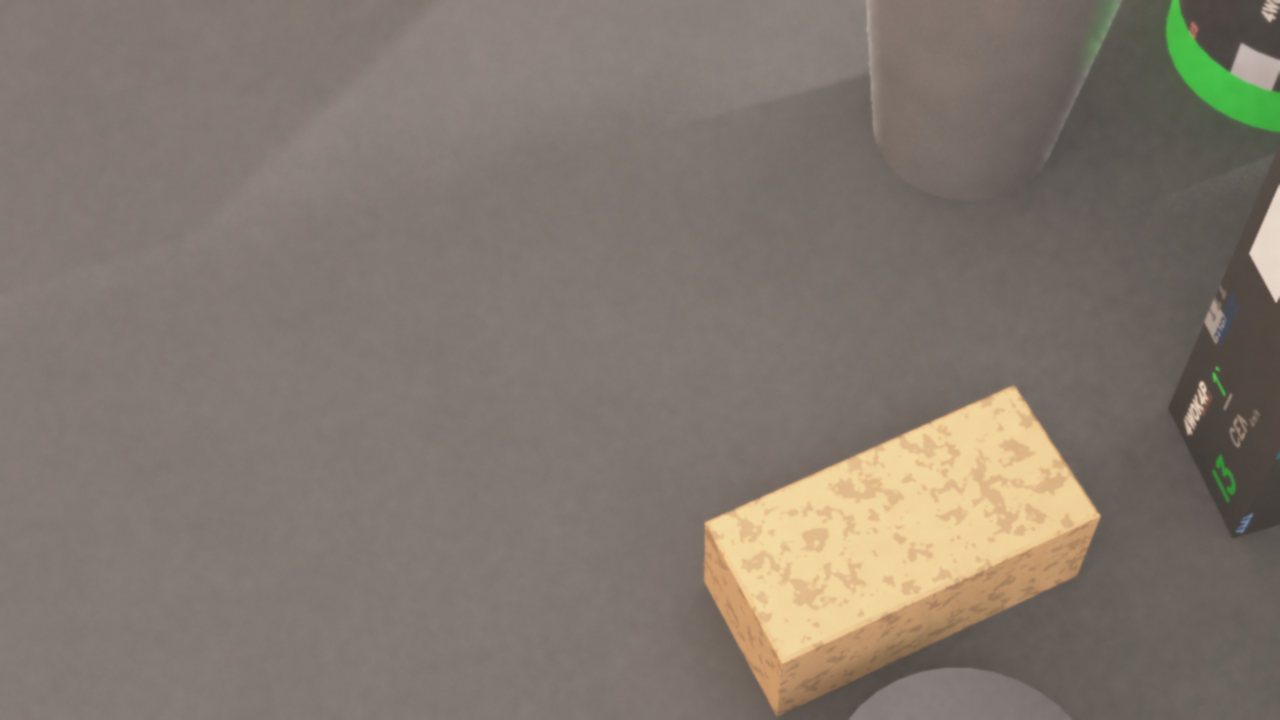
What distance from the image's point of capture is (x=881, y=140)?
1.640ft

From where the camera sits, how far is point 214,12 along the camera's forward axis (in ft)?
1.75

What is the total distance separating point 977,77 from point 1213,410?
9.0cm

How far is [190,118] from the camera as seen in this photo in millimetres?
517

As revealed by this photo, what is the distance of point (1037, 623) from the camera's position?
1.446 feet

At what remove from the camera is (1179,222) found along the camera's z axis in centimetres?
49.3

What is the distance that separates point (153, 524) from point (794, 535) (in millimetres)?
150

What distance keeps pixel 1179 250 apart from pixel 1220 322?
0.222ft

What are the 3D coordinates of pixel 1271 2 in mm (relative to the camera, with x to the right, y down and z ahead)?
(149, -84, 471)

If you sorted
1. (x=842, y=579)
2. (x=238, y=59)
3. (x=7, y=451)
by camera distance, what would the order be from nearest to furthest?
(x=842, y=579), (x=7, y=451), (x=238, y=59)

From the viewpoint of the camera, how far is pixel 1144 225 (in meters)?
0.49

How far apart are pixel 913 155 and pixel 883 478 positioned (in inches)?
3.94

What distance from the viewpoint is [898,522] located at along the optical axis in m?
0.42

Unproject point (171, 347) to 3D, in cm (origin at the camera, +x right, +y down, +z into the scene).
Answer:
(-11.3, -0.3, 48.2)

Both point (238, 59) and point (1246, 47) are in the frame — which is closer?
point (1246, 47)

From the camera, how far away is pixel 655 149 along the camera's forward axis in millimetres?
508

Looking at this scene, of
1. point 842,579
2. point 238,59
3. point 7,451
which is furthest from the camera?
point 238,59

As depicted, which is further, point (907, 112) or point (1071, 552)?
point (907, 112)

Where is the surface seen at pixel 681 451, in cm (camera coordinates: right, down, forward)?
(1.0, 2.1, 46.4)

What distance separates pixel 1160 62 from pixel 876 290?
0.10 meters

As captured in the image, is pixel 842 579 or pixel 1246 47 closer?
pixel 842 579

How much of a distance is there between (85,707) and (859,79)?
0.25m

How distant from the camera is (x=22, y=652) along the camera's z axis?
44.3 cm
